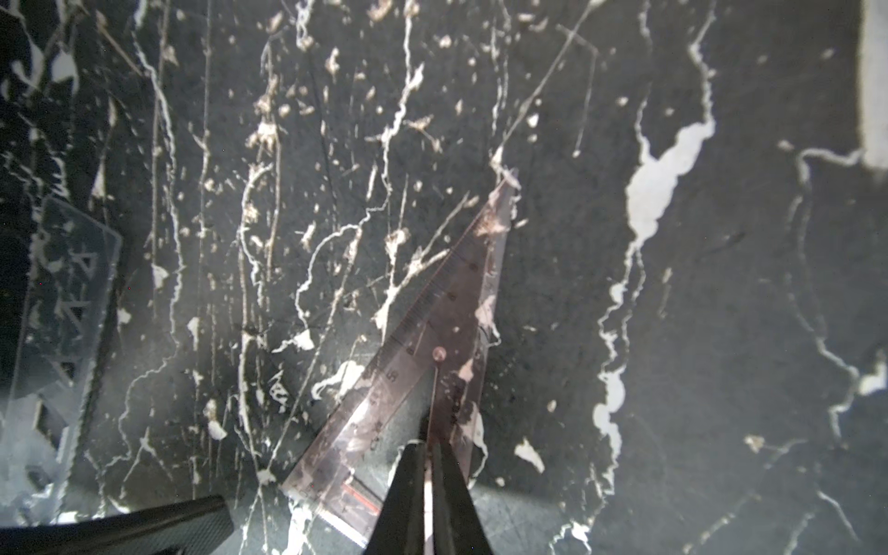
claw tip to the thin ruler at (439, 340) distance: 3.7 centimeters.
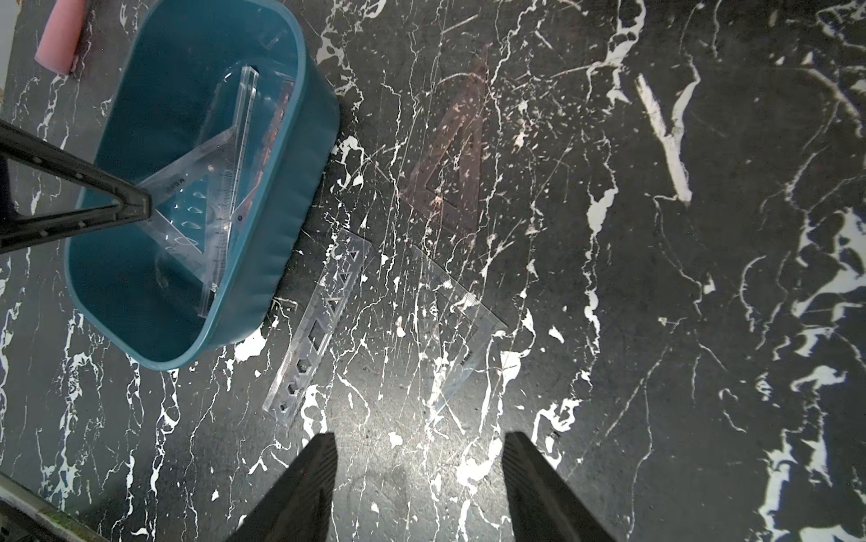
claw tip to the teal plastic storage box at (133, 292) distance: 31.1 centimeters.
